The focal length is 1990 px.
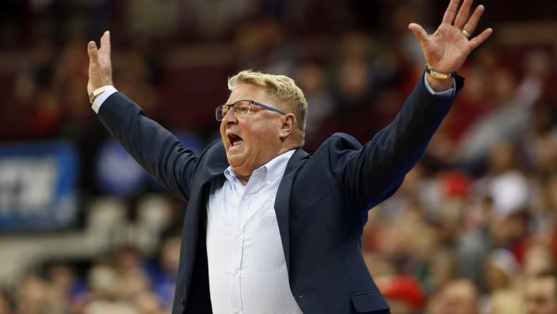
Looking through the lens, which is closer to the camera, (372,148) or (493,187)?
(372,148)

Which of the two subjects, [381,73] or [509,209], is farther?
[381,73]

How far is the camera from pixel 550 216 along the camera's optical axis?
14977 millimetres

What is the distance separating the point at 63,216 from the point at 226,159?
15953 mm

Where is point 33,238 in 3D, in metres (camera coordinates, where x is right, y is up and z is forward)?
(-3.01, -1.00, 24.50)

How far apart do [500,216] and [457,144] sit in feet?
11.9

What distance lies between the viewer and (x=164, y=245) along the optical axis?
19.3m

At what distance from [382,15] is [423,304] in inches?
431

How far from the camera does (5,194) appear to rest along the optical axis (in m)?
25.2

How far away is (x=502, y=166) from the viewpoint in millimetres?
16922

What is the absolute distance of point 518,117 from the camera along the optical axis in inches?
714

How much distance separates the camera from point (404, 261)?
1570 cm

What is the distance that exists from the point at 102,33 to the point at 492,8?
7.02 metres

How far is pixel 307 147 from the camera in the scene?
20.3m

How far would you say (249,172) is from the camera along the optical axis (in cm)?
801

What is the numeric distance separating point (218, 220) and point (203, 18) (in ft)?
69.6

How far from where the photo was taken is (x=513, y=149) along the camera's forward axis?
17547 millimetres

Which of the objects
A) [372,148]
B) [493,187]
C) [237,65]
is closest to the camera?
[372,148]

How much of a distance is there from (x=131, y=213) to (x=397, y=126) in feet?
53.1

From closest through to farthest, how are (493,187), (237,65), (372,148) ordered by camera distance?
(372,148) < (493,187) < (237,65)

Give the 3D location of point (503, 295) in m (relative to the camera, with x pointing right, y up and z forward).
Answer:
(1.48, -0.91, 13.09)

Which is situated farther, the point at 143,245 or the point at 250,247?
the point at 143,245

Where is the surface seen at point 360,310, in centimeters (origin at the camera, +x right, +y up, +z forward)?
(29, -55, 716)
